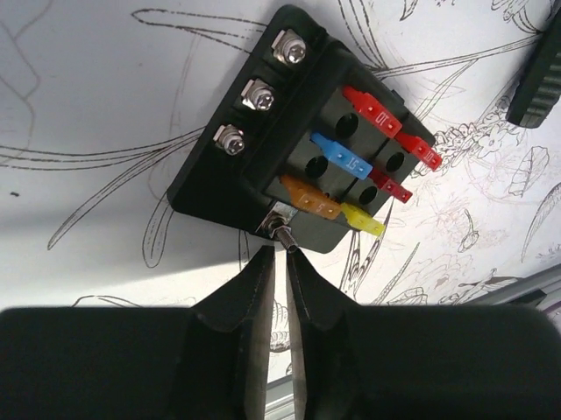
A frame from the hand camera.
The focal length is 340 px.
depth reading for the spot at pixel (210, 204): 0.12 m.
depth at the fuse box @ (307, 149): 0.10 m.
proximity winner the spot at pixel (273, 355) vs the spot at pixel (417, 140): The spot at pixel (417, 140).
